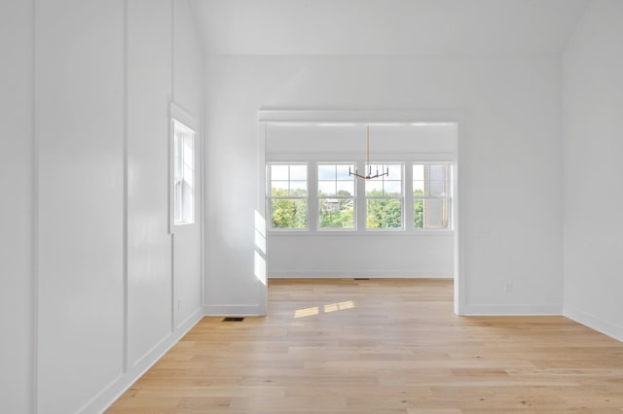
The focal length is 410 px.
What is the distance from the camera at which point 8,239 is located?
69.9 inches

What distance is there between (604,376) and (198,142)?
4.32 meters

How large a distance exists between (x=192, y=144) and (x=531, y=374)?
3.84 m

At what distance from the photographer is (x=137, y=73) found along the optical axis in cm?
310

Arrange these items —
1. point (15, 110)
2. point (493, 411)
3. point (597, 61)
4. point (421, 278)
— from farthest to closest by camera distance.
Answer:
point (421, 278)
point (597, 61)
point (493, 411)
point (15, 110)

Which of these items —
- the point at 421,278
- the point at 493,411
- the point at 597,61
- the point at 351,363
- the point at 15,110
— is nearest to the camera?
the point at 15,110

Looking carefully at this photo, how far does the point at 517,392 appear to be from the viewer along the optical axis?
2811 mm

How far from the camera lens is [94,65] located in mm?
2484

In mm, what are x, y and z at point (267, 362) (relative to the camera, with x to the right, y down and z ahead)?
(-363, 1274, 3375)

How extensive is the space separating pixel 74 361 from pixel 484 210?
14.2ft

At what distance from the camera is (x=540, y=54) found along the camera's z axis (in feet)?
16.0

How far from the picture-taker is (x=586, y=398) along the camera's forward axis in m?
2.71

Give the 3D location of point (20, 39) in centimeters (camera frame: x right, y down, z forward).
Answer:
(-131, -76, 186)

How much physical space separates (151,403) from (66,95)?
6.36ft

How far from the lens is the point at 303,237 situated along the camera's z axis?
7.83 m

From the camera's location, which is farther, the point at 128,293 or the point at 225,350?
the point at 225,350

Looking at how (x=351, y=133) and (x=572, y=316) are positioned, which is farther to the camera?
(x=351, y=133)

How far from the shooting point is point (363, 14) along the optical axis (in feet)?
14.8

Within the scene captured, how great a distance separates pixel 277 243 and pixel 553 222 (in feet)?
15.1

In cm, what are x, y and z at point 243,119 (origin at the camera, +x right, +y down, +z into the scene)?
(-81, -105, 491)

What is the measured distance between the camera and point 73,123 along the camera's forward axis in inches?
88.8

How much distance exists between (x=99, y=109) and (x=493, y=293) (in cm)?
449
